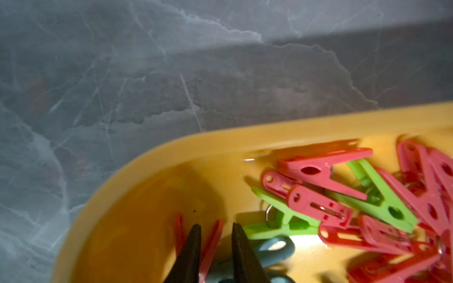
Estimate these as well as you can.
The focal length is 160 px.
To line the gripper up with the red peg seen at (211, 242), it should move 0.5 cm to the left and 0.6 cm down.
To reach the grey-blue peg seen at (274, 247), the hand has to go right.
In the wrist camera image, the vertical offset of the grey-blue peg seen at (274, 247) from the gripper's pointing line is 1.4 cm down.
